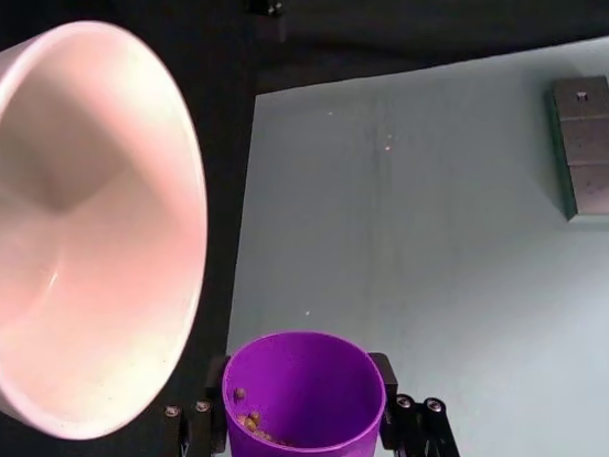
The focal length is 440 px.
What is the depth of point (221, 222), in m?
0.462
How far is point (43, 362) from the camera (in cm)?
16.2
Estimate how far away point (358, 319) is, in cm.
73.0
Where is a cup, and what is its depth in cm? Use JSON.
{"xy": [62, 189], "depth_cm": 20.1}
